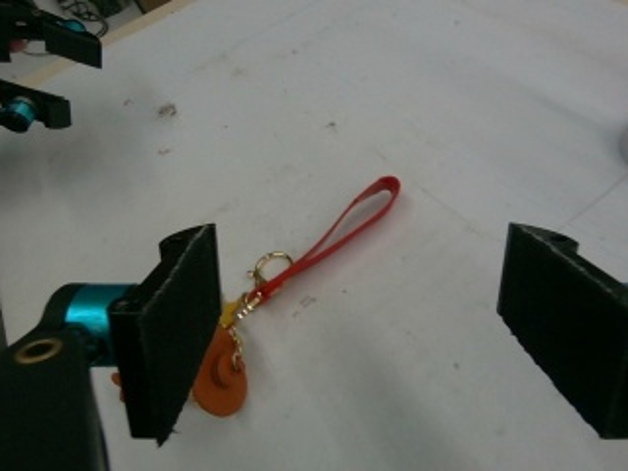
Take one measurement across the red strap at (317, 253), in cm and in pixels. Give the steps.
Physical size ≈ 10.7 cm
Endpoints: (266, 299), (398, 181)
Size in the image = √((398 - 266)² + (299 - 181)²) = 177 px
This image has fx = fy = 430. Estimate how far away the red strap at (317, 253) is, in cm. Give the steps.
Distance = focal length × physical size / size in the image = 430 × 10.7 / 177 = 26.0 cm
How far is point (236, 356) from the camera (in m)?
0.20
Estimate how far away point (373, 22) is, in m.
0.39
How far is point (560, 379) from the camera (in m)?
0.08
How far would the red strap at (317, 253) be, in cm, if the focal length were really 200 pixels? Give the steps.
Distance = focal length × physical size / size in the image = 200 × 10.7 / 177 = 12.1 cm
